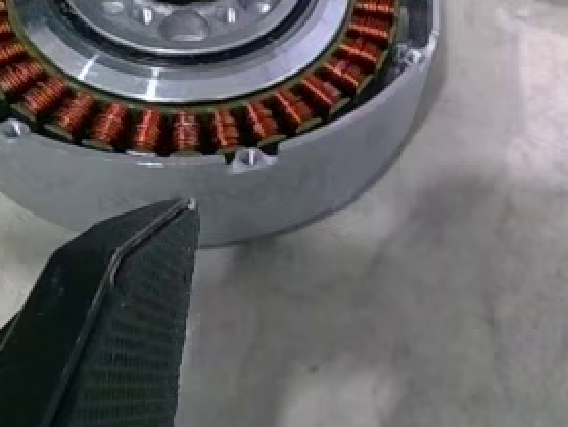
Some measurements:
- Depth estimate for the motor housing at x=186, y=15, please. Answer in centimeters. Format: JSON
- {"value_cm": 11.3}
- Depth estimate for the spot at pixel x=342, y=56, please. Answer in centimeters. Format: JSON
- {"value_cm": 11.4}
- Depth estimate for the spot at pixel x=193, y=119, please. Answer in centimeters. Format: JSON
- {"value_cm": 10.7}
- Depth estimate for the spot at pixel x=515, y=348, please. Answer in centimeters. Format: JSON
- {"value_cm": 11.0}
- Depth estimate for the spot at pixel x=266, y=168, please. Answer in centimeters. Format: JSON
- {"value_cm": 9.8}
